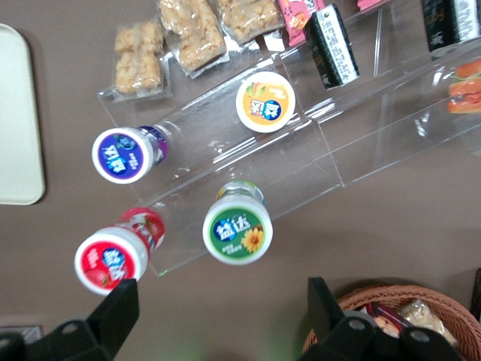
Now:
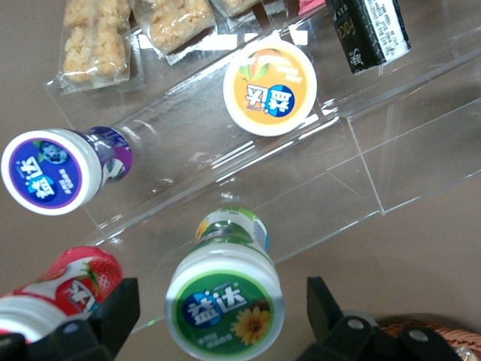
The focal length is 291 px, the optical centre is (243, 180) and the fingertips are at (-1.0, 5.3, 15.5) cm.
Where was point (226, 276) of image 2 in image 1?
[239, 210]
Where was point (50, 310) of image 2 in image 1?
[133, 235]
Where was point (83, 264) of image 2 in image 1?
[142, 216]
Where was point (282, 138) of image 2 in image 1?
[273, 134]
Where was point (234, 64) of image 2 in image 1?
[243, 86]
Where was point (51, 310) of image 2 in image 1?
[133, 235]
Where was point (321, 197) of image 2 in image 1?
[300, 174]
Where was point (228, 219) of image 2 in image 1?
[238, 186]
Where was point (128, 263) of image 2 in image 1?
[167, 220]
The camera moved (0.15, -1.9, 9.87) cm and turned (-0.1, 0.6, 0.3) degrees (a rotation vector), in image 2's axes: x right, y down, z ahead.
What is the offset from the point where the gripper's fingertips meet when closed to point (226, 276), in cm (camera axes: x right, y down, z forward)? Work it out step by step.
In image 1: (239, 210)
Lens distortion: small
Corrected for the turn = (239, 210) rotated by (0.1, -0.6, -0.3) degrees = (236, 210)
Disparity in y = 210 - 276 = -66 px
Pixels from centre = 210 - 180 = 30 px
Depth = (focal length * move down - pixels from centre * move ahead) / disparity = (291 * (-1.9) - 30 * 9.87) / (-66) = (-552.9 - 296.1) / (-66) = -849 / (-66) = 12.9 cm
Right of the camera = (x - centre x) * depth / focal length = (226 - 243) * 12.9 / 291 = -0.8 cm
Down from the camera = (y - centre y) * depth / focal length = (276 - 180) * 12.9 / 291 = 4.3 cm
From the fingertips = (right, down, depth) - fingertips = (-0.8, 4.3, 12.9) - (-1.0, 5.3, 15.5) = (0.2, -1.0, -2.6) cm
Between the fingers? maybe
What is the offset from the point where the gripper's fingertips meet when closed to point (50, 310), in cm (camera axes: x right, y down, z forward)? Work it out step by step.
In image 1: (133, 235)
Lens distortion: small
Corrected for the turn = (133, 235) rotated by (0.1, -0.6, -0.3) degrees = (130, 235)
Disparity in x = 130 - 50 = 80 px
Pixels from centre = 130 - 243 = -113 px
Depth = (focal length * move right - pixels from centre * move ahead) / disparity = (291 * 0.15 - (-113) * 9.87) / 80 = (43.65 - (-1115.31)) / 80 = 1158.96 / 80 = 14.5 cm
Right of the camera: about -9.8 cm
Down from the camera: about 6.6 cm
From the fingertips = (right, down, depth) - fingertips = (-9.8, 6.6, 14.5) - (-1.0, 5.3, 15.5) = (-8.8, 1.3, -1.0) cm
Between the fingers? no
